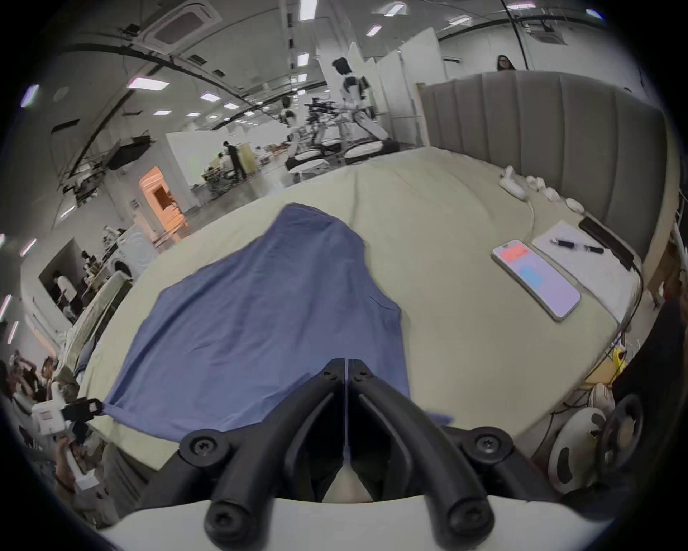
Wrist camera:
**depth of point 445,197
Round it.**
42 centimetres

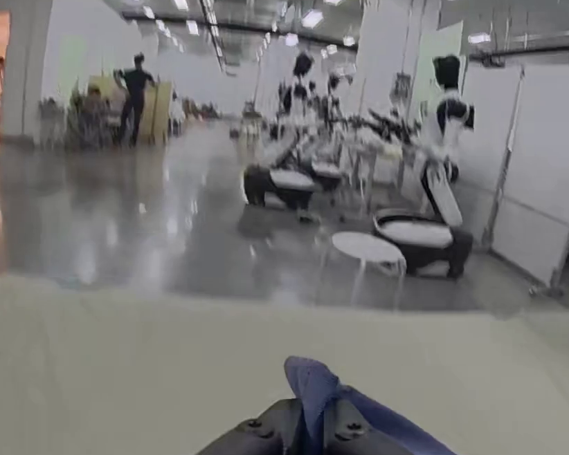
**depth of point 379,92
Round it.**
582 centimetres

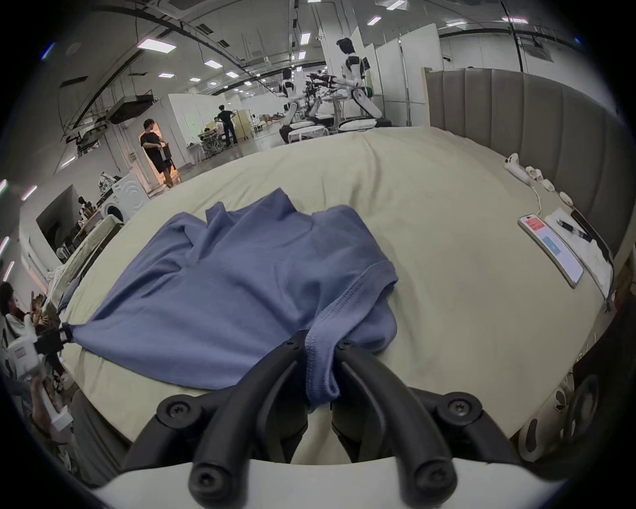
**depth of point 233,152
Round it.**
467 centimetres

